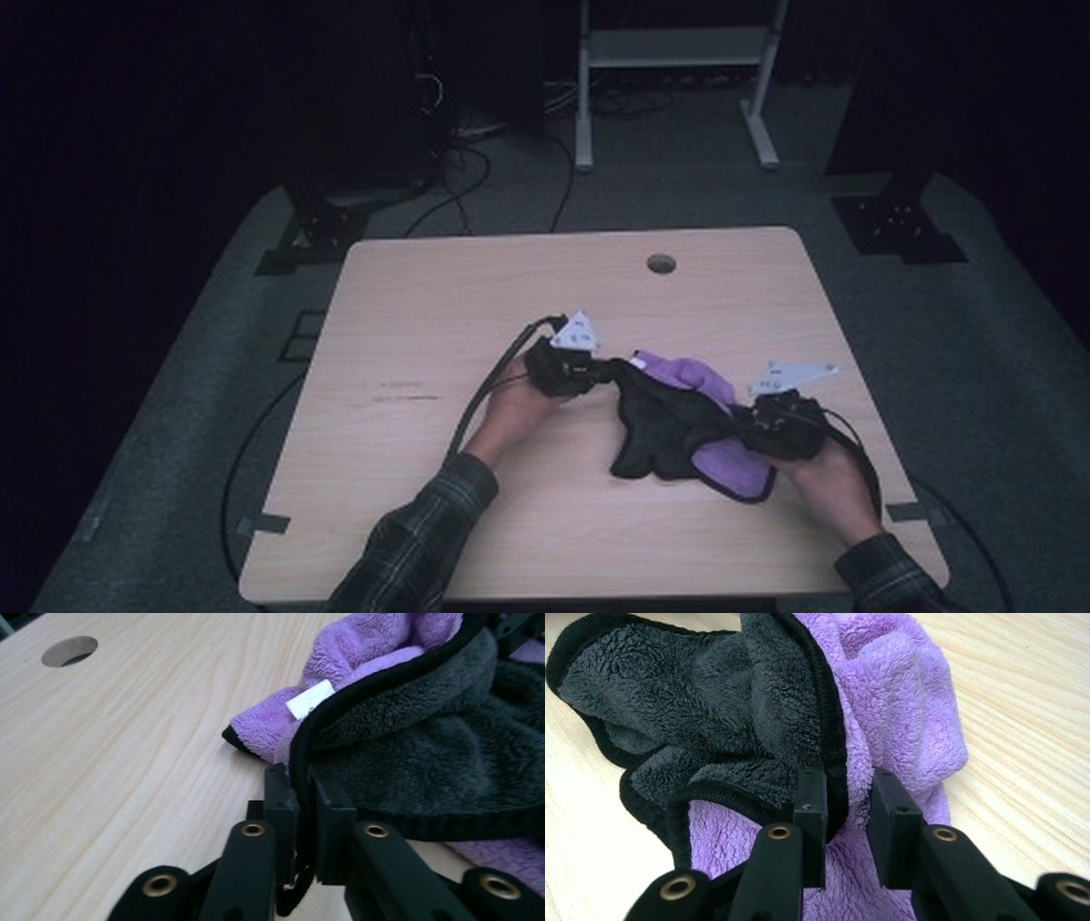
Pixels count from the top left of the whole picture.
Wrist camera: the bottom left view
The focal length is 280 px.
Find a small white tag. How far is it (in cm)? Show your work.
Position in the image: (310, 699)
Edge pixels: (290, 713), (332, 687)
Size in the image = √((332 - 290)² + (713 - 687)²) = 49 px
True size ≈ 2.7 cm
Distance from the camera = focal length × true size / size in the image = 280 × 2.7 / 49 = 15.4 cm
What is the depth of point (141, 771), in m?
0.174
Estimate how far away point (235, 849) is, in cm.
6.4
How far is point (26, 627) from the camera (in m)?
0.289
